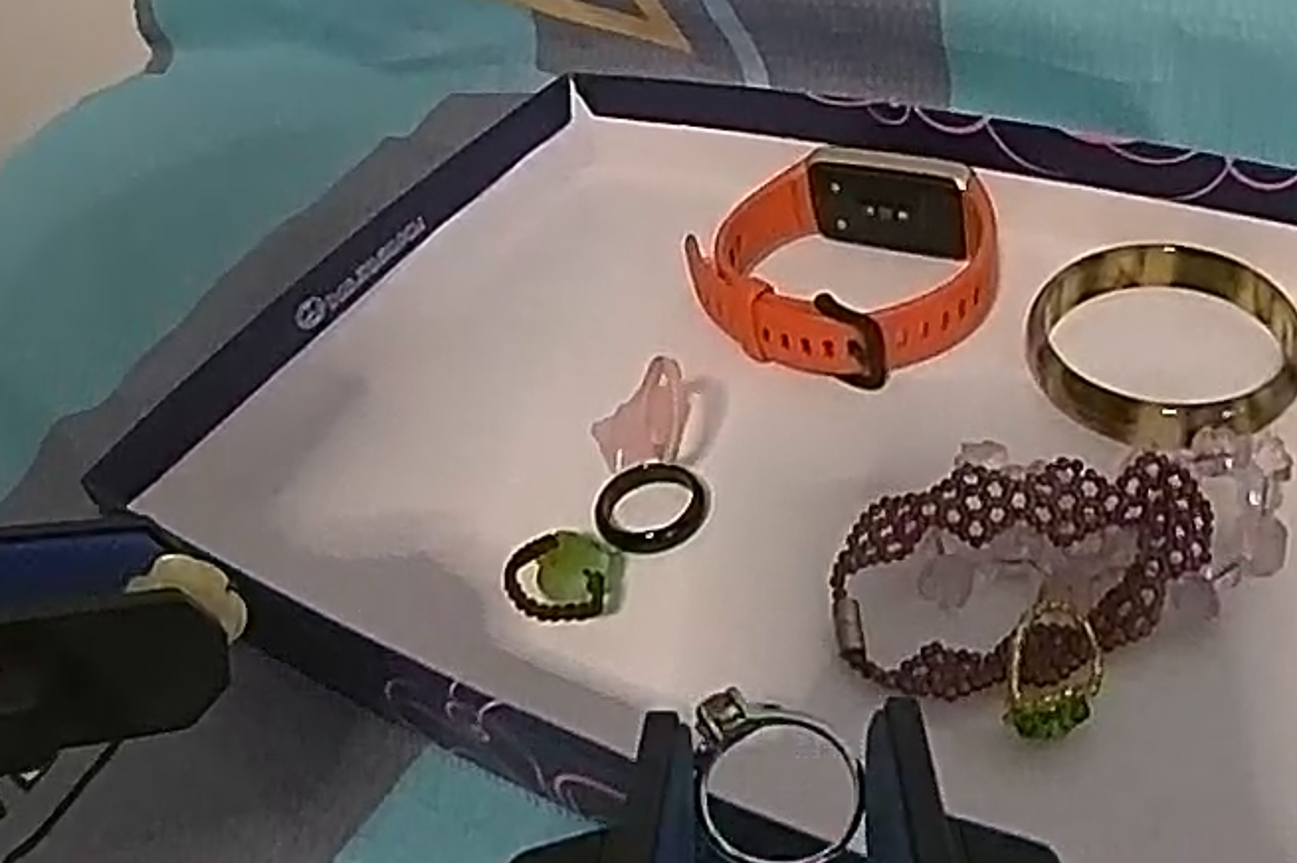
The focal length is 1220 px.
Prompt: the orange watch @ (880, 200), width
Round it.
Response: 3 in

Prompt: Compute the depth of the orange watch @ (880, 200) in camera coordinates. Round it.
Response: 11 in

